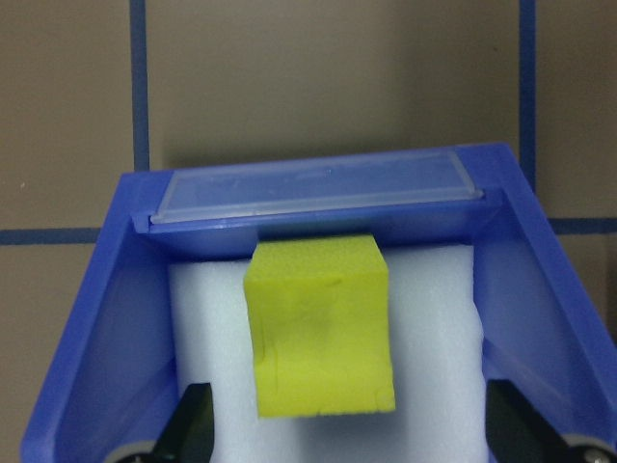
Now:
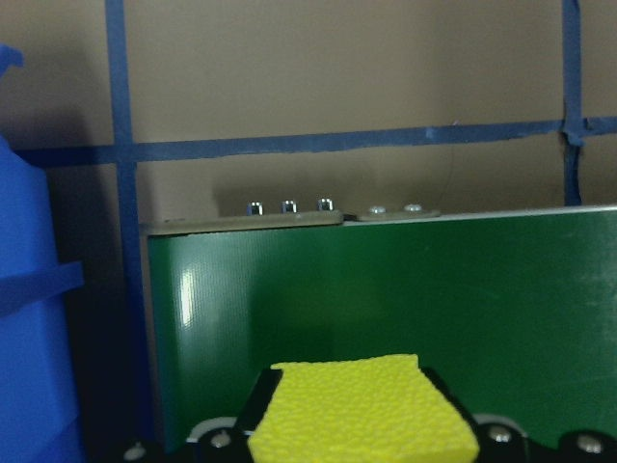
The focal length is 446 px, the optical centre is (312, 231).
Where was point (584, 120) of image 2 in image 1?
out of view
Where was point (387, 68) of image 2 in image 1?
out of view
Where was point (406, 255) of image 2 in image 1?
out of view
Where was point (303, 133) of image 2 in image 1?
out of view
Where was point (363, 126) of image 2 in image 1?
out of view
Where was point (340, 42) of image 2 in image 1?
out of view
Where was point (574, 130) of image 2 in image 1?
out of view
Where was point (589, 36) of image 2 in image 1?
out of view
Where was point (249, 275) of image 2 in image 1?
out of view
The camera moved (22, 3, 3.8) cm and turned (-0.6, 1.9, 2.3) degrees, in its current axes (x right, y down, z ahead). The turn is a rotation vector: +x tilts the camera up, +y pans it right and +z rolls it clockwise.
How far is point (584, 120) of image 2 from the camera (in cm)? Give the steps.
Match in image 1: out of view, so can't triangulate
Depth by eye ≈ 23.9 cm
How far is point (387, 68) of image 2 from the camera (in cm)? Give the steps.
Match in image 1: out of view, so can't triangulate
Depth by eye ≈ 23.7 cm
